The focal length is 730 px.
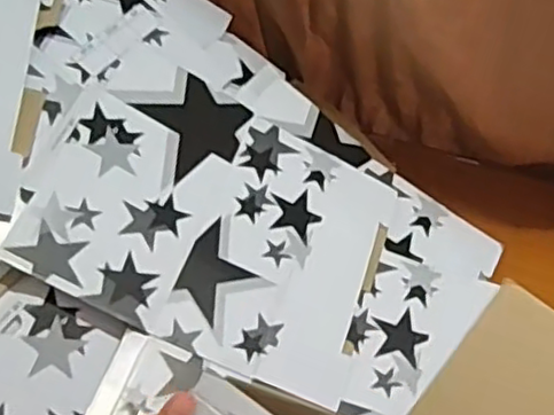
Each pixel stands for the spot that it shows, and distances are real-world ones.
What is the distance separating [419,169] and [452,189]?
5.4cm

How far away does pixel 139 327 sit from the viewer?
2.094 feet

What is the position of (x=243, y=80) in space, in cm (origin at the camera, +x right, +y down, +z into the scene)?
(-3.7, -14.2, 82.2)

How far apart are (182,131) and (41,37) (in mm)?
159

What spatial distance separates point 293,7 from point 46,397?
54.6 cm

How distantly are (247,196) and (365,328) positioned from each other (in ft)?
0.582

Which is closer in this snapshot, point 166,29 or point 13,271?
point 13,271

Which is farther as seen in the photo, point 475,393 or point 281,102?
point 281,102

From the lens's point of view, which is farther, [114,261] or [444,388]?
[114,261]

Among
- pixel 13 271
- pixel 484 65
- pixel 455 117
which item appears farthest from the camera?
pixel 455 117

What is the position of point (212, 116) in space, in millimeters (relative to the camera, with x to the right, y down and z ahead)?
(-66, -95, 765)

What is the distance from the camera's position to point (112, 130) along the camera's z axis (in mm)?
711

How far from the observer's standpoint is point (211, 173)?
0.736m

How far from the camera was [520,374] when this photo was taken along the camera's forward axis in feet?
1.557

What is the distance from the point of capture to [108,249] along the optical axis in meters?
0.656

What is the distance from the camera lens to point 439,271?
771 mm

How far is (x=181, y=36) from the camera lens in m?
0.805

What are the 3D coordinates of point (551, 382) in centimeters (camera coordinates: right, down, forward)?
(18.2, 11.6, 47.1)

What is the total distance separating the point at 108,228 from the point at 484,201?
0.542 metres

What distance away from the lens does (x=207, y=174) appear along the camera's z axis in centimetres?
73.4

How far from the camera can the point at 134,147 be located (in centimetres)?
71.4

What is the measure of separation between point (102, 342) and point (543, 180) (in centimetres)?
61.2

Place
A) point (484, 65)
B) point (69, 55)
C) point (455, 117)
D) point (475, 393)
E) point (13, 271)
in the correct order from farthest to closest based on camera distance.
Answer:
point (455, 117), point (484, 65), point (69, 55), point (13, 271), point (475, 393)
